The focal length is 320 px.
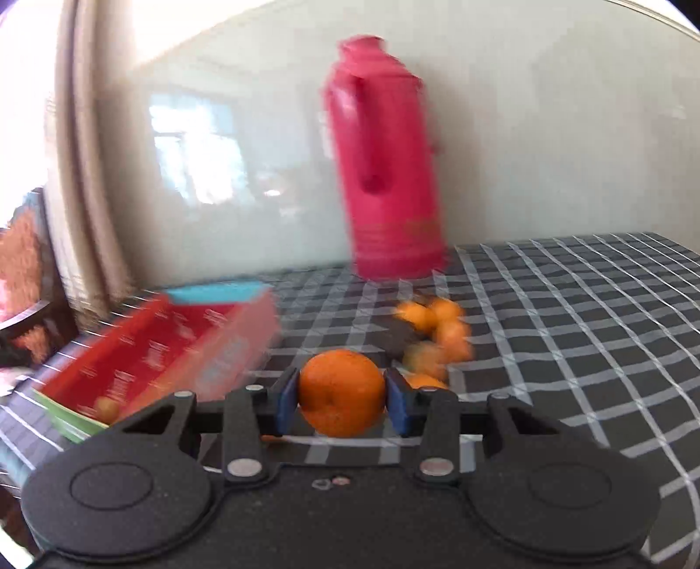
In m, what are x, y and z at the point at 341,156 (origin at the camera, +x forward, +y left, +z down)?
(0.409, 0.001, -0.189)

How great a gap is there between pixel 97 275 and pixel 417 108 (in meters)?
0.724

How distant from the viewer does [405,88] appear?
1.145 ft

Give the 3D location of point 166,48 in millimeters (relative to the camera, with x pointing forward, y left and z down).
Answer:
(480, 392, -552)

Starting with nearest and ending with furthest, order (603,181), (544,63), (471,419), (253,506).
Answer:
(253,506)
(471,419)
(544,63)
(603,181)

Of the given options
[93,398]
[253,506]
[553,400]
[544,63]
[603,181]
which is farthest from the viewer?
[603,181]

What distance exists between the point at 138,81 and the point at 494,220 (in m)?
0.826

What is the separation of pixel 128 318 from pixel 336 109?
1.200ft

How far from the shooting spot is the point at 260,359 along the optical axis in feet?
1.021

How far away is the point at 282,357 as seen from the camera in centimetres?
30.9

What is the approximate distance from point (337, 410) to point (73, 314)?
0.870 metres

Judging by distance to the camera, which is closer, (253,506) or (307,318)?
(253,506)

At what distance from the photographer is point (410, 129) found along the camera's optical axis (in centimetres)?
37.0

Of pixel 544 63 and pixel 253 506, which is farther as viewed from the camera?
pixel 544 63

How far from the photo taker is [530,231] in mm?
503

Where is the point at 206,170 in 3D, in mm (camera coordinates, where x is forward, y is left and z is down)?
(576, 273, -254)

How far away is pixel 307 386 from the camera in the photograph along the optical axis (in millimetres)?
114

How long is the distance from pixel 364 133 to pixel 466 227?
26.6cm

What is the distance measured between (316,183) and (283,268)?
0.166 m

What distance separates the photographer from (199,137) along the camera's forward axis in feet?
1.813

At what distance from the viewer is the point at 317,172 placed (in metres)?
0.541

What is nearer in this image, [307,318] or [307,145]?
[307,318]

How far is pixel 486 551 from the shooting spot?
0.034 meters
